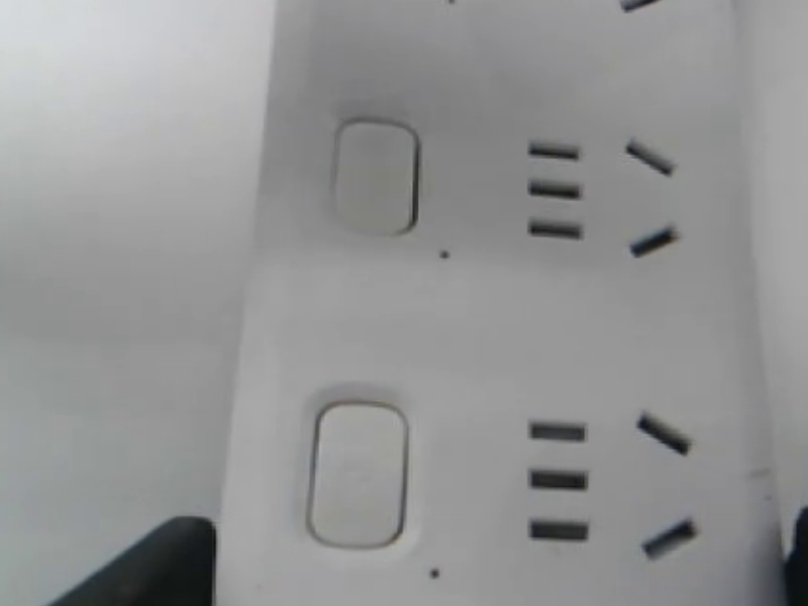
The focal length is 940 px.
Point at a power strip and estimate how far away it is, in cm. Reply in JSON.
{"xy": [503, 540], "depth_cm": 11.6}
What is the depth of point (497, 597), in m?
0.113
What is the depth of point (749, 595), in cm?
11.9
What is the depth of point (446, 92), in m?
0.136
